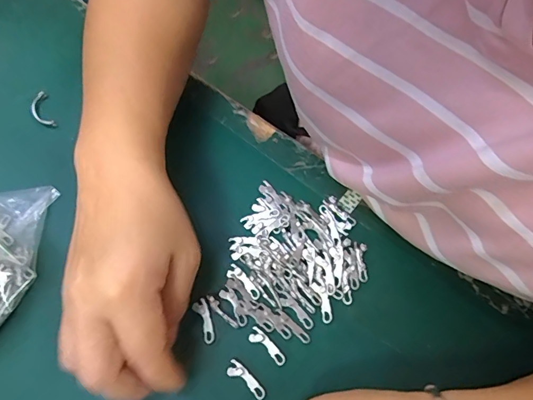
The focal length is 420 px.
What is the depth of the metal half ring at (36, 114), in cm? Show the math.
Endpoints: (40, 91), (51, 127)
Real span ~ 3.1 cm
Span in pixels = sqrt((51 - 40)**2 + (127 - 91)**2) = 38 px
Depth = focal length * real span / span in pixels = 420 * 3.1 / 38 = 34.3 cm
